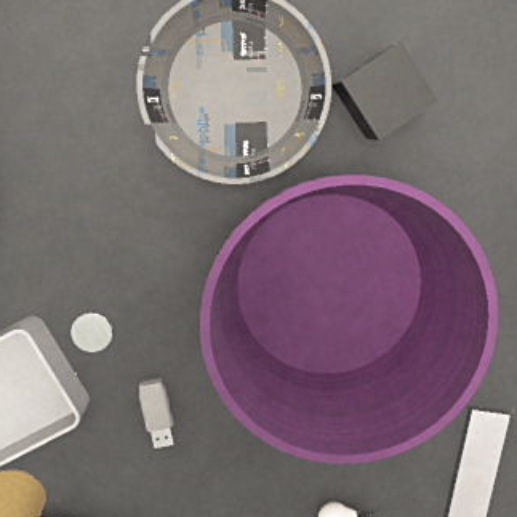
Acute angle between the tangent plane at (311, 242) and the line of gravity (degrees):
90
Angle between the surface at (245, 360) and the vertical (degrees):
13
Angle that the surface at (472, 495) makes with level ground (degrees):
0
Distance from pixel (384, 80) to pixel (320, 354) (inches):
6.6
